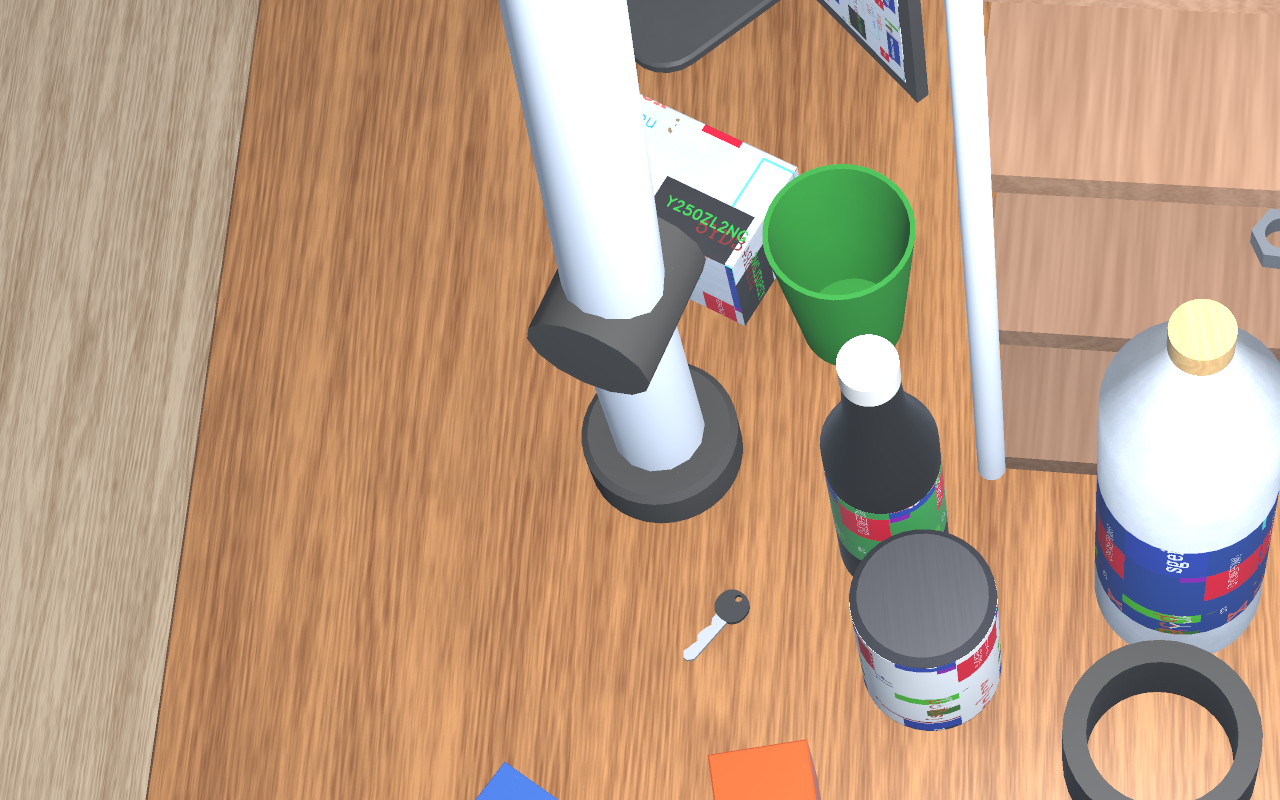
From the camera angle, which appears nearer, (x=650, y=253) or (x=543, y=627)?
(x=650, y=253)

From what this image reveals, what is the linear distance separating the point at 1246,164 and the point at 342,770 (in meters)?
0.60

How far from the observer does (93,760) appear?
2439 mm

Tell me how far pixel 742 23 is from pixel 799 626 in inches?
15.01

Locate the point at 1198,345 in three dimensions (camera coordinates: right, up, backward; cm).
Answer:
(24.3, 2.4, -123.5)

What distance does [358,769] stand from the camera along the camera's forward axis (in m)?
1.54

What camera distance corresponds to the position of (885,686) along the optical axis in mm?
1456

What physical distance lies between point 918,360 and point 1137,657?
0.23 m

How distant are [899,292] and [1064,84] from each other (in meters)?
0.27

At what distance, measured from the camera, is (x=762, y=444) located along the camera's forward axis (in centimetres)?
158.5

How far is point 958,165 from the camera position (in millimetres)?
1244

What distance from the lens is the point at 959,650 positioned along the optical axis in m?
1.41

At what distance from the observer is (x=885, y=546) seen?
56.37 inches

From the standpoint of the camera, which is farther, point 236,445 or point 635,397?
point 236,445

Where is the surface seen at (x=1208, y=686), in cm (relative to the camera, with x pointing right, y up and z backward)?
(29.1, -14.7, -145.5)

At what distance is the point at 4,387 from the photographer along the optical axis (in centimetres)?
260.3

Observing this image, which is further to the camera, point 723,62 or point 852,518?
point 723,62
